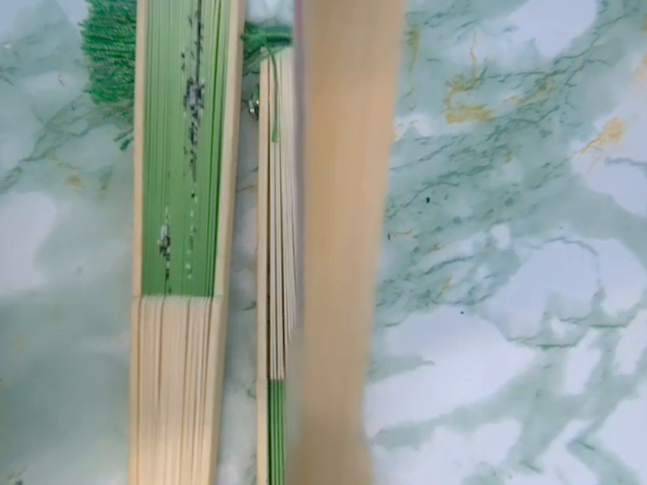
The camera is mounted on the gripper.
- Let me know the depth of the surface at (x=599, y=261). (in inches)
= 7.4
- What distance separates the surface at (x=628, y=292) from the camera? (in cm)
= 18.9
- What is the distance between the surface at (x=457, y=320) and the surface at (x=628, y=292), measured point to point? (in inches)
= 2.6
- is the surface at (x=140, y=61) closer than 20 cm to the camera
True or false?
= True.
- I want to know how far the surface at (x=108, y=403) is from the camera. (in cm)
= 15.4
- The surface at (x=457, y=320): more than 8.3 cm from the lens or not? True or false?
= True.
